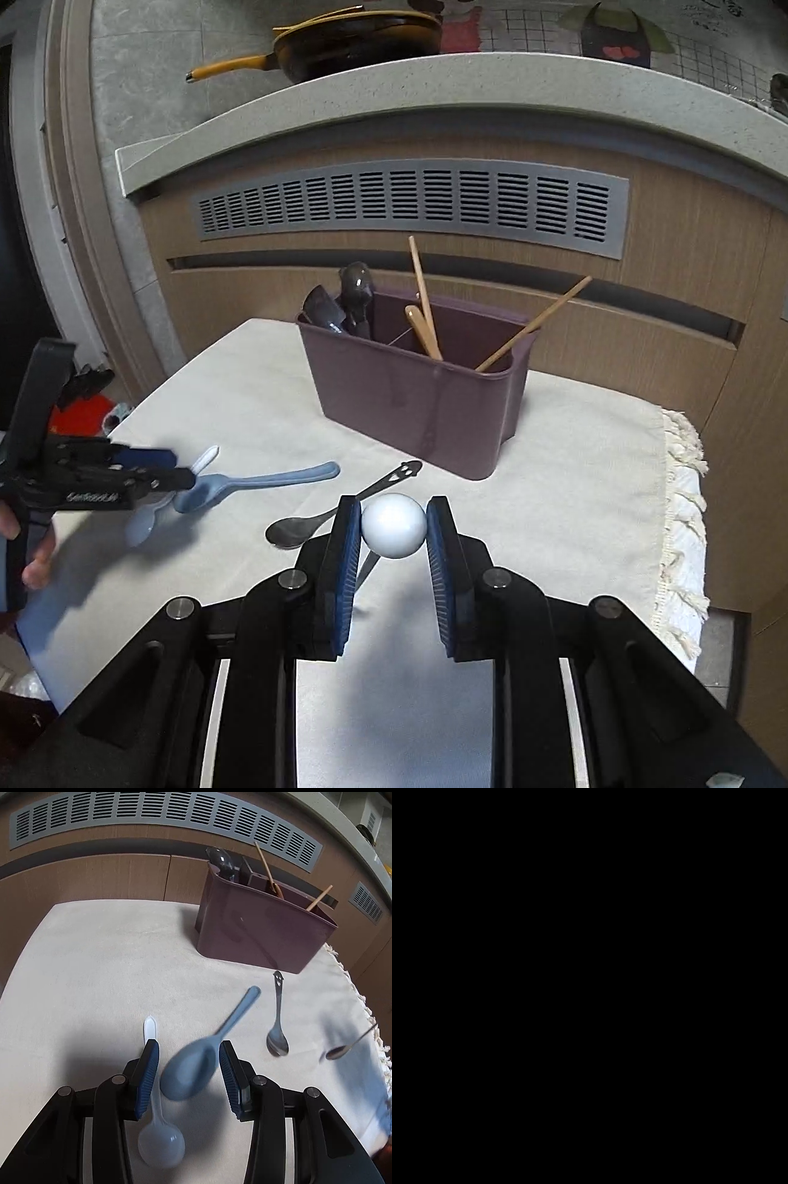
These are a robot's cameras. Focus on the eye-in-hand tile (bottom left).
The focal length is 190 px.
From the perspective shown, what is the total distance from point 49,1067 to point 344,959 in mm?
878

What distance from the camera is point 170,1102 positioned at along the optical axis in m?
0.122

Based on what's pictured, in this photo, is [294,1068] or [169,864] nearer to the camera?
[294,1068]

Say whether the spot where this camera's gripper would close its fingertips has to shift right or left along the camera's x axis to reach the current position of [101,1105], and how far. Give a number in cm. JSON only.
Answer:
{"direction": "left", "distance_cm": 3.0}

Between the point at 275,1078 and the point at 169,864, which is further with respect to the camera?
the point at 169,864

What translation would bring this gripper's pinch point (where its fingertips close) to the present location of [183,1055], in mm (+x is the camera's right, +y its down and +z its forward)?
(-4, 14, 15)

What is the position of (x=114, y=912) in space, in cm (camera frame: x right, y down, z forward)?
(-12.6, -12.1, 25.5)

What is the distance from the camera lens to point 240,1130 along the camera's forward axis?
117 mm

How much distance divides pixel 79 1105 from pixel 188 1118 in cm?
8.9

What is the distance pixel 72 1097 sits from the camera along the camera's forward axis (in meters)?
0.056

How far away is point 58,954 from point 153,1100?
19.6 cm

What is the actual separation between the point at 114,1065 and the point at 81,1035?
0.041m

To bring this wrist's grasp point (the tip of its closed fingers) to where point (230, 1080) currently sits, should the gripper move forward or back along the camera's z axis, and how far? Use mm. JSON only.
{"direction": "back", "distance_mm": 45}

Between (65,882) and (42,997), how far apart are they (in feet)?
0.720

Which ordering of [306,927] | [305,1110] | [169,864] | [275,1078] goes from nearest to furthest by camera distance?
[305,1110] → [275,1078] → [306,927] → [169,864]

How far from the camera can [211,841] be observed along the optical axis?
0.233 meters

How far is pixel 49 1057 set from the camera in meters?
0.113

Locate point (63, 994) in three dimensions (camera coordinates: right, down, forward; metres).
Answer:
(-0.133, 0.005, 0.152)

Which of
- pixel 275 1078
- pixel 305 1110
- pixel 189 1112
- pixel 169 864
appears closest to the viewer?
pixel 305 1110

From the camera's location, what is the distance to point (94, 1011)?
15.2 cm

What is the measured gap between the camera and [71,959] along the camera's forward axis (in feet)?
0.591

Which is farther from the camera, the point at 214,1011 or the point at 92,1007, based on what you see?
the point at 214,1011

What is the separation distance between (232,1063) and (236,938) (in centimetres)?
15.8

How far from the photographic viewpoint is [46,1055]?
113 millimetres

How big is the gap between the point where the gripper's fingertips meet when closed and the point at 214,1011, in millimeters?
64

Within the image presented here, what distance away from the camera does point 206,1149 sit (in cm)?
10.2

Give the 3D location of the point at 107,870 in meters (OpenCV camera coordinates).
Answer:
(-0.142, -0.196, 0.236)
